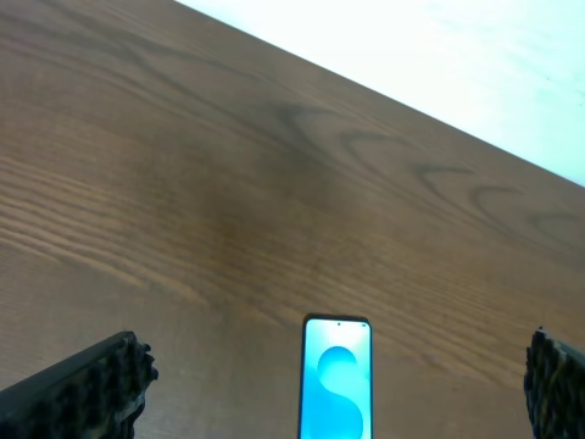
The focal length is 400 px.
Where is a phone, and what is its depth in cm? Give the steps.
Location: (334, 416)
Edges: (301, 376), (371, 376)
Span in pixels = 371 − 301 = 70 px
True span ≈ 7.3 cm
Depth = focal length × true span ÷ span in pixels = 400 × 7.3 ÷ 70 = 41.7 cm
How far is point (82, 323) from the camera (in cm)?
34.4
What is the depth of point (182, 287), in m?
0.385
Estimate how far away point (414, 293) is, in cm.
47.5
